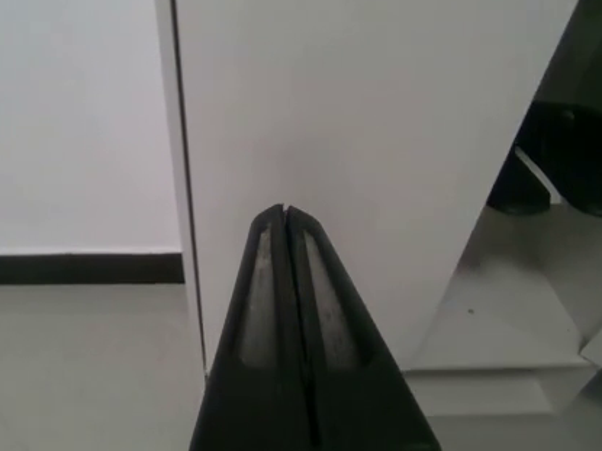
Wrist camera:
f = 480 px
[request] Estimate, in the real 3D scene, the distance from the surface at 444,324 to the surface at 125,234. A rough figure will do. Reply in plain English.
[reply] The distance is about 52 centimetres.
[request] distance camera the surface at 403,148
A rough figure will do. Reply in plain English.
[reply] It's 38 centimetres away.
[request] how far away is the surface at 177,99 from the camera in this shot
A rough figure will do. Reply in plain English.
[reply] That's 31 centimetres.
[request] distance camera the surface at 125,234
A rough figure will do. Reply in plain English.
[reply] I'd estimate 79 centimetres.
